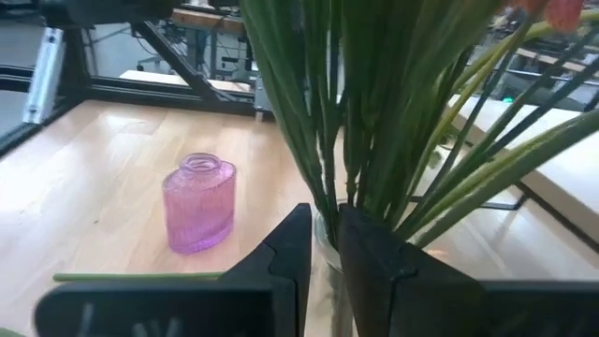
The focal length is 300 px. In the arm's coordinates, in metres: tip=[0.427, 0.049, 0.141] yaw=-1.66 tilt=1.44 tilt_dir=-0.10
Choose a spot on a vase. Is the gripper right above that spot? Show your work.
Vase: at (198, 186)
Spot straight below the gripper: (327, 218)
Offset right in the image ≈ -0.083 m
Offset up in the image ≈ 0.124 m
Image right, in the arm's axes = (cos(yaw), sin(yaw)) = (cos(-1.66), sin(-1.66)) = (-0.089, -0.996)
Image up, in the arm's axes = (-sin(yaw), cos(yaw)) = (0.996, -0.089)
Move = offset right × image right + offset up × image up = -0.083 × (-0.089, -0.996) + 0.124 × (0.996, -0.089) = (0.131, 0.072) m
New position = tip + move = (0.427, 0.049) + (0.131, 0.072) = (0.558, 0.121) m
Length of the move = √(0.131² + 0.072²) = 0.149 m
Lined up (within 0.02 m)? 0.149 ≥ 0.02, so no
